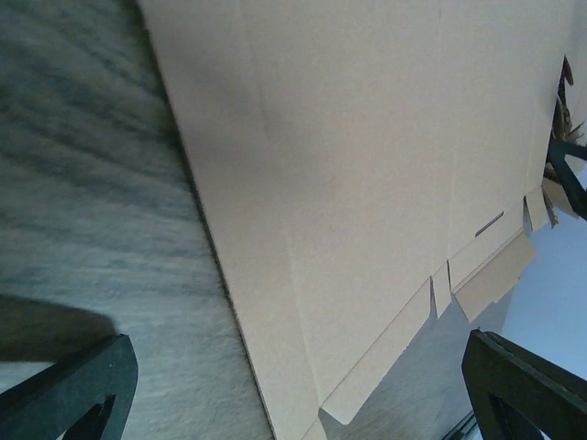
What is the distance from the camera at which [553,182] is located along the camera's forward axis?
1.579 feet

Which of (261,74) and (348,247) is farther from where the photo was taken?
(348,247)

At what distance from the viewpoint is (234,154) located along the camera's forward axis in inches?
4.40

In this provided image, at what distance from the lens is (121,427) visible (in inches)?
3.48

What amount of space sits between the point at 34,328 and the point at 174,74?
69 mm

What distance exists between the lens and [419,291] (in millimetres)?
268

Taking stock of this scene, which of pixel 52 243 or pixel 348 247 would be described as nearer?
pixel 52 243

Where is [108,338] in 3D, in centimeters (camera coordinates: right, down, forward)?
(-4.7, 2.9, 8.8)

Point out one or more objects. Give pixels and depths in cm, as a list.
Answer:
- sheet [367,165]: 17.3 cm

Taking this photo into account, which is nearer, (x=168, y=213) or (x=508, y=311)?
(x=168, y=213)

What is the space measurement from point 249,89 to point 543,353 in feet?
2.524

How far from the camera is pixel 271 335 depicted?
145 mm

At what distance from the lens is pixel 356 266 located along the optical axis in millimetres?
186

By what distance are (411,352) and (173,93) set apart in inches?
10.45

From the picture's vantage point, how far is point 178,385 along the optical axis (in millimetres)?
115

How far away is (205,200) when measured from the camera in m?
0.107

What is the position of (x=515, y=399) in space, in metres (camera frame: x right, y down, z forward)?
(0.046, 0.037, 0.074)
